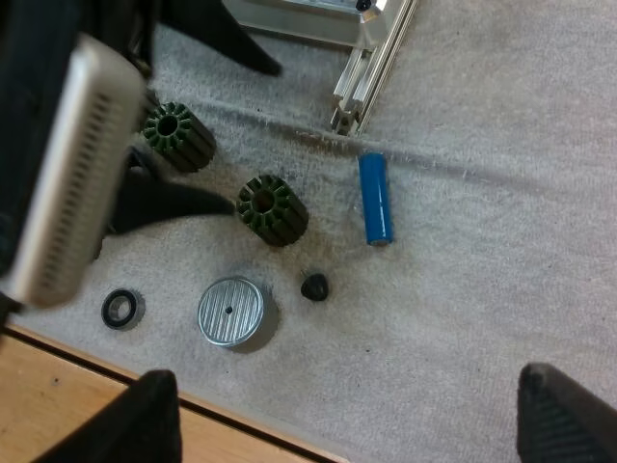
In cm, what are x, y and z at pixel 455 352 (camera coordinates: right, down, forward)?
(8.8, 7.1, 37.2)

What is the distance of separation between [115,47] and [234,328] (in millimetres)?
232

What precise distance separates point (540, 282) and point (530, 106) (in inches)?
4.87

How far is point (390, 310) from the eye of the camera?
0.391 metres

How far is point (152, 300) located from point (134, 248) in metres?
0.047

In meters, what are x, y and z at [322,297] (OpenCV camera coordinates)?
(0.005, 0.038, 0.396)

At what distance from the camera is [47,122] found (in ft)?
0.548

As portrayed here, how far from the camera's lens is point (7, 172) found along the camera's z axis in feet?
0.560

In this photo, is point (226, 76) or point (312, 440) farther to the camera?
point (226, 76)

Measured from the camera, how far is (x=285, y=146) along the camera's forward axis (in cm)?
45.2

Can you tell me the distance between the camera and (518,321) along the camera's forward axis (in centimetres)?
36.7

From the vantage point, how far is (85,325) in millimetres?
455

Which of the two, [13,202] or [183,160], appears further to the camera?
[183,160]

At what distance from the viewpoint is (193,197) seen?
11.45 inches

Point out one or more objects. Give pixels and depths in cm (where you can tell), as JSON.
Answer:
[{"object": "black ring", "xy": [121, 309]}, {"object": "small dark cone", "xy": [314, 285], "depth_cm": 39.8}, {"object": "ribbed metal disc", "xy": [231, 311], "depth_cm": 39.4}]

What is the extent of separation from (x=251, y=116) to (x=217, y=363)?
19.4cm

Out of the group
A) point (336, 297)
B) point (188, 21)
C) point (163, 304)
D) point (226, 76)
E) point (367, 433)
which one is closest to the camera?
point (188, 21)

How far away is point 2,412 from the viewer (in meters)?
0.452
